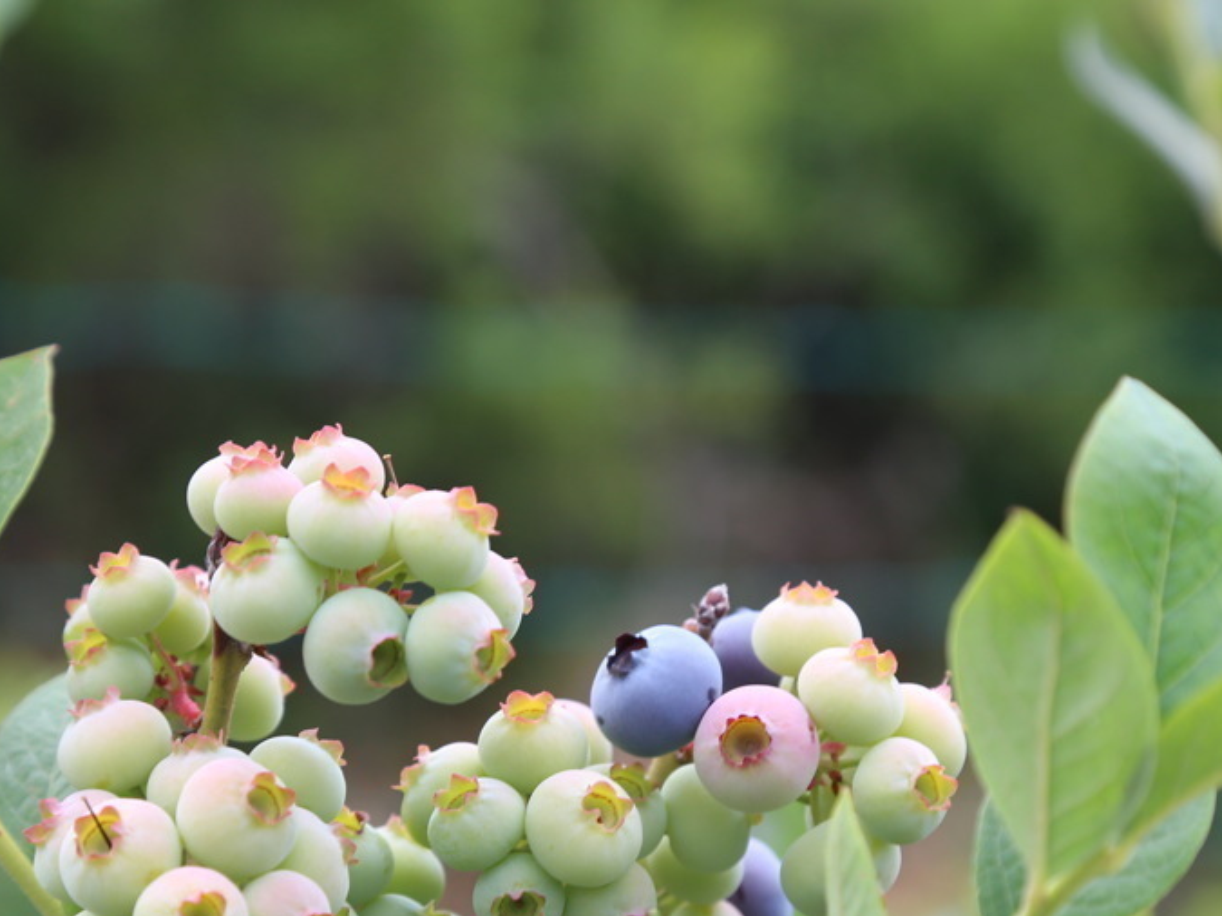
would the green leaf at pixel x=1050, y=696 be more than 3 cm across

no

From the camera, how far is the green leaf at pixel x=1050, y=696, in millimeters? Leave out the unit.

253

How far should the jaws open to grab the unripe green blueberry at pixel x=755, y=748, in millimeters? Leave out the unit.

12

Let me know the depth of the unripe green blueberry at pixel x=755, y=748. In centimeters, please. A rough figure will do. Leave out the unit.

27

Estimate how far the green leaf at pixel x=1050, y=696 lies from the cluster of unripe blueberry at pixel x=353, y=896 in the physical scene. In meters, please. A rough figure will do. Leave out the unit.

0.08

